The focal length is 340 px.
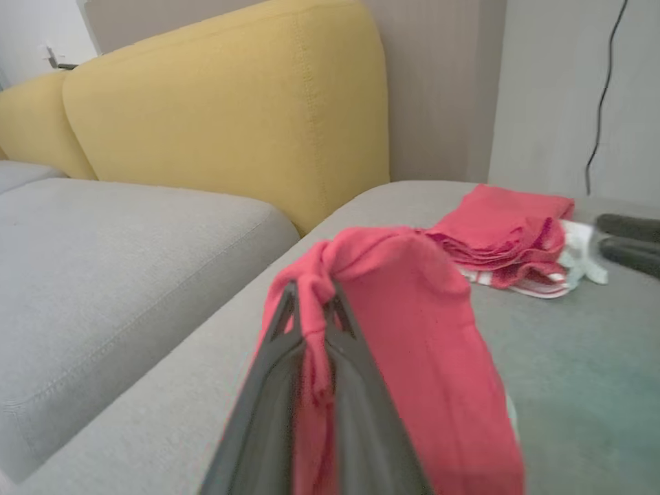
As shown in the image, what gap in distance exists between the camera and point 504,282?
314mm

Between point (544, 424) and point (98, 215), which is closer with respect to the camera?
point (544, 424)

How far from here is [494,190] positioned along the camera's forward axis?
1.414ft

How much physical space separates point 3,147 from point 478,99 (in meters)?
2.475

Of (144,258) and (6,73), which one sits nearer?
(144,258)

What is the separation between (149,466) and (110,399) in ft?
0.713

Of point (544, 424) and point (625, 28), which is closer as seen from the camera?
point (544, 424)

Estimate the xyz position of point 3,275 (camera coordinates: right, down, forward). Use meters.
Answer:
(-0.551, 0.046, 0.517)

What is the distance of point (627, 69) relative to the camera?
0.735 meters

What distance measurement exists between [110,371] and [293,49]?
56.4 centimetres

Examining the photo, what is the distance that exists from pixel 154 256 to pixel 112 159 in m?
0.824

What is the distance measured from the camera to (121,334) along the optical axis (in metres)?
0.412

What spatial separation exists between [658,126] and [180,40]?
1067 mm

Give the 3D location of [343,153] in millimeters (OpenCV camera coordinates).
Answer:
(26, -188, 684)

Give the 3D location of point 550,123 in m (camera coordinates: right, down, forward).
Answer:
(0.550, -0.310, 0.866)

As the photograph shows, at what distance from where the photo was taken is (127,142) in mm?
996

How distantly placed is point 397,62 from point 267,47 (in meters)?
0.329

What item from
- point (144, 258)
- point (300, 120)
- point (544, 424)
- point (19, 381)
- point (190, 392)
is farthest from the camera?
point (300, 120)

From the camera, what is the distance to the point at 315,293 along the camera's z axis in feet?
0.291

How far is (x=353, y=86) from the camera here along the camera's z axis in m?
0.665

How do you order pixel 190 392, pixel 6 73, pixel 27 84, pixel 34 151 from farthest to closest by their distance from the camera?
pixel 6 73
pixel 34 151
pixel 27 84
pixel 190 392

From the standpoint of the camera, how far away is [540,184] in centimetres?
94.8

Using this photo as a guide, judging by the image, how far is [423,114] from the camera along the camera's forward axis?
806 mm
